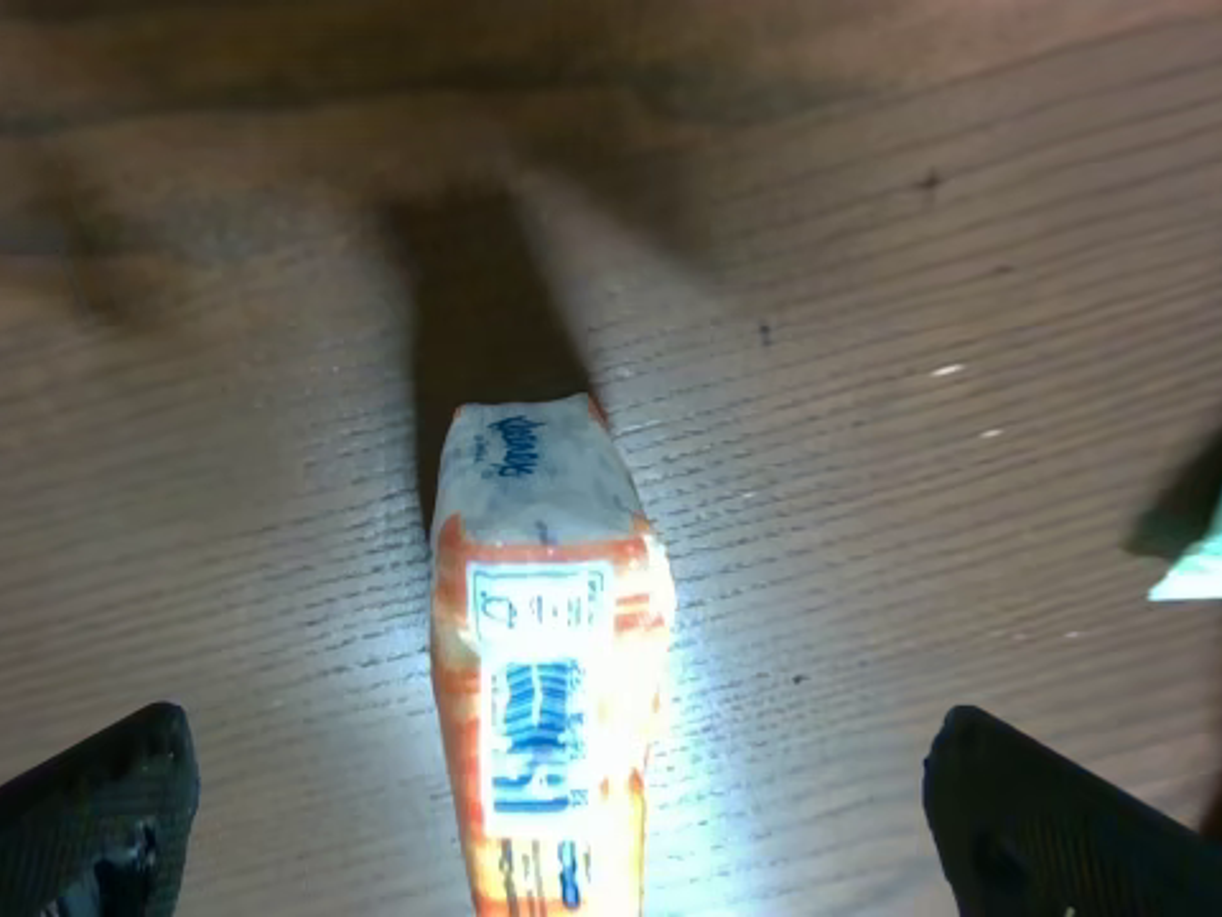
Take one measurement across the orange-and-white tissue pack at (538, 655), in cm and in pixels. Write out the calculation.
True size ~ 3.1 cm
Opposite edges: (434, 655), (665, 655)
Size in pixels = 665 - 434 = 231 px
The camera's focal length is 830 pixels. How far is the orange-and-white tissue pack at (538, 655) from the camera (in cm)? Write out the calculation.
Depth = focal length * true size / size in pixels = 830 * 3.1 / 231 = 11.1 cm
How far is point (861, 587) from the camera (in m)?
0.173
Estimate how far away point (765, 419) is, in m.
0.156
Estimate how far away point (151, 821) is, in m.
0.087
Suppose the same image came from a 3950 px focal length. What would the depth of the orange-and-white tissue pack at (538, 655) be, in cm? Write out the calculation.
Depth = focal length * true size / size in pixels = 3950 * 3.1 / 231 = 53.0 cm
